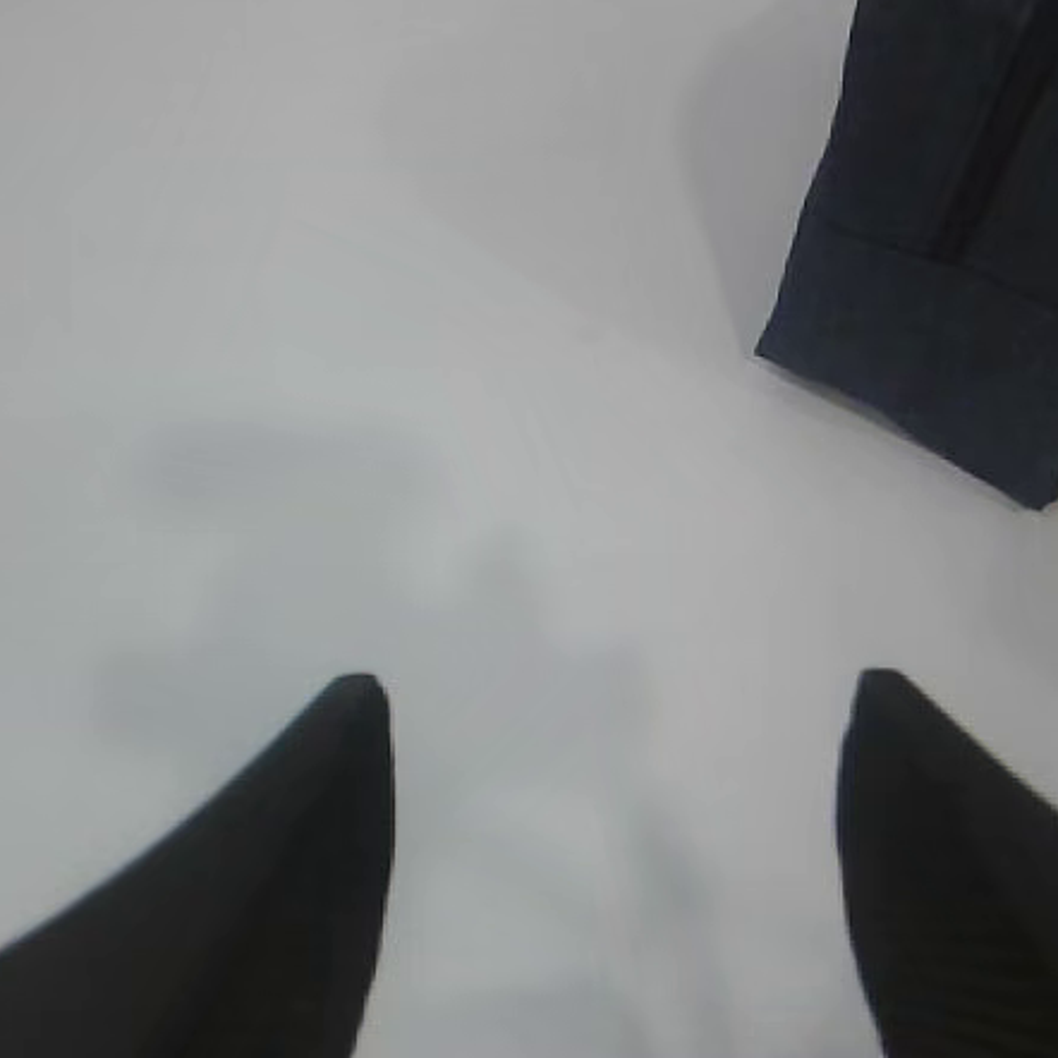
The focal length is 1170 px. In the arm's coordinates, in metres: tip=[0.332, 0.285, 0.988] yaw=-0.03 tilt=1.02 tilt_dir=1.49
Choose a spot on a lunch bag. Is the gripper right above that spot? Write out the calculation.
Lunch bag: pixel (1044, 197)
Going straight down, the gripper lands: below the image
Error right in the image ≈ 0.102 m
Error up in the image ≈ 0.161 m
Image right, in the arm's axes = (cos(yaw), sin(yaw)) = (cos(-0.03), sin(-0.03)) = (1.000, -0.030)
Image up, in the arm's axes = (-sin(yaw), cos(yaw)) = (0.030, 1.000)
Move = error right × image right + error up × image up = 0.102 × (1.000, -0.030) + 0.161 × (0.030, 1.000) = (0.107, 0.158) m
Target = tip + move = (0.332, 0.285) + (0.107, 0.158) = (0.439, 0.443) m
Length of the move = √(0.107² + 0.158²) = 0.191 m
Lined up (within 0.02 m)? 0.191 ≥ 0.02, so no
